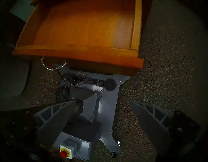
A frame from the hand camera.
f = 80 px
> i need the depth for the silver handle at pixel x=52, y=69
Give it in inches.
The depth is 8.5 in.
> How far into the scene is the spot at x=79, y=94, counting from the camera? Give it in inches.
About 23.2 in.
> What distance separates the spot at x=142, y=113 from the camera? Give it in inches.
Close to 3.1 in.
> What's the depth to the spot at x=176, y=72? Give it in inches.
Looks like 24.2 in.
